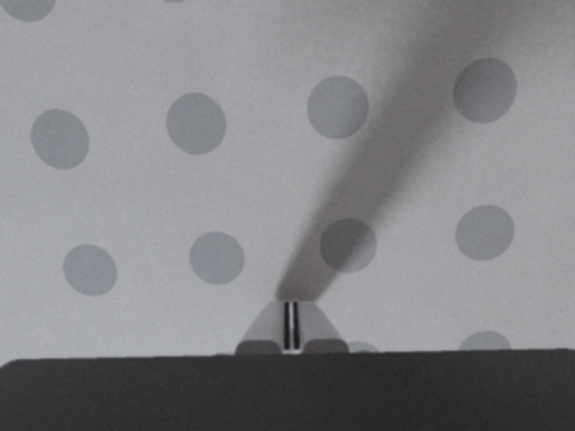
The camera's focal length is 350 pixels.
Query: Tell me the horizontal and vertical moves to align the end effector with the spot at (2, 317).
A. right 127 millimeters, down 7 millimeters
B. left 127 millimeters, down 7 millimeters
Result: B.
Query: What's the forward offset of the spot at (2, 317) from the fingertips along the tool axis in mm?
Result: 5 millimeters
